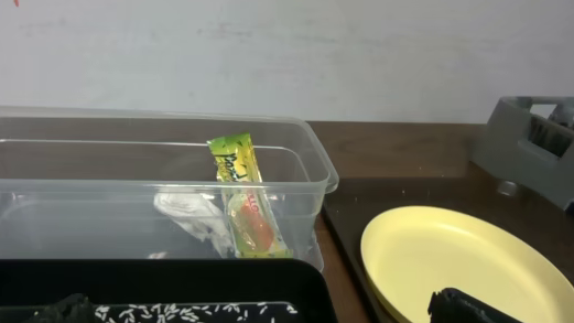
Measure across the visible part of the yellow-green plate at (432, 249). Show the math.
Physical size ≈ 17.4 cm
Edge pixels: (368, 274), (566, 280)
Apparent size = √((566 − 368)² + (280 − 274)²) = 198 px
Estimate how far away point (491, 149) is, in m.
0.53
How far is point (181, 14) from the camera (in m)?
0.51
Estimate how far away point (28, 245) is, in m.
0.27
